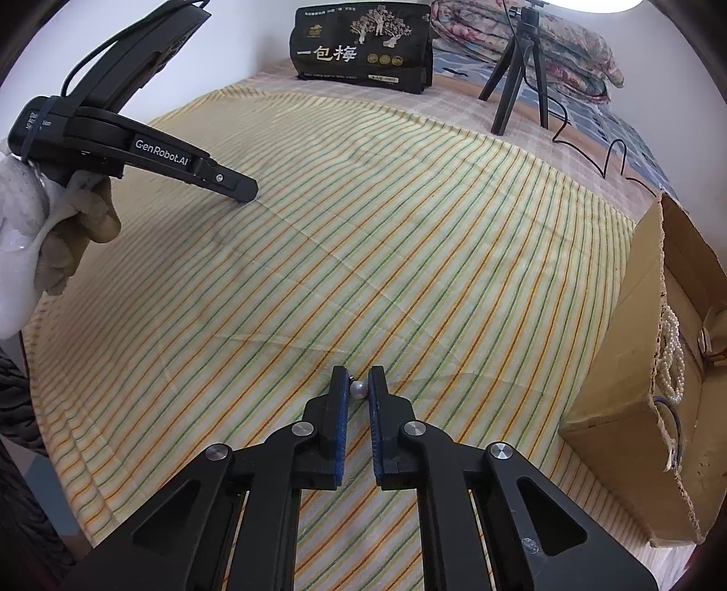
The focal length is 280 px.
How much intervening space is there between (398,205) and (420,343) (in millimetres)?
97

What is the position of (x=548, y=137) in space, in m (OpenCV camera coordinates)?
(0.261, -0.225, 0.265)

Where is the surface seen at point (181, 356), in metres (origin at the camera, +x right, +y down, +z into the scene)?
(-0.096, 0.030, 0.130)

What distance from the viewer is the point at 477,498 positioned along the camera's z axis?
60 millimetres

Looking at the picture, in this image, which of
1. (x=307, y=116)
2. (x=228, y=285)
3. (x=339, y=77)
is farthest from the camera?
(x=339, y=77)

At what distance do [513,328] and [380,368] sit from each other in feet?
0.25

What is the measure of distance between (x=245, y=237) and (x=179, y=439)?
0.422 feet

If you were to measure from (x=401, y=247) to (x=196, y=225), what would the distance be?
15.0 cm

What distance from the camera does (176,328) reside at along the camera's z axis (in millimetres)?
138

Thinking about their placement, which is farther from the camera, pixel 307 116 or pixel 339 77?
pixel 339 77

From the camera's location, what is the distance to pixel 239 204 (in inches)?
7.31

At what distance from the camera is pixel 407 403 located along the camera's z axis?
9.4 cm

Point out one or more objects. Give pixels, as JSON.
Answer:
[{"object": "cable", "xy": [607, 158]}, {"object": "tripod", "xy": [518, 68]}, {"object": "pearl necklace", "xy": [672, 359]}, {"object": "open cardboard box", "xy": [636, 409]}, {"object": "black snack bag", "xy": [363, 50]}]

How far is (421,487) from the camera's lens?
2.42 inches

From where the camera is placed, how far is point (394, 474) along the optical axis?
66 millimetres

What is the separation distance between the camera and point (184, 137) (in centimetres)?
26.3

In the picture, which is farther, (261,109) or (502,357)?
(261,109)

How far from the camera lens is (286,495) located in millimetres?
52
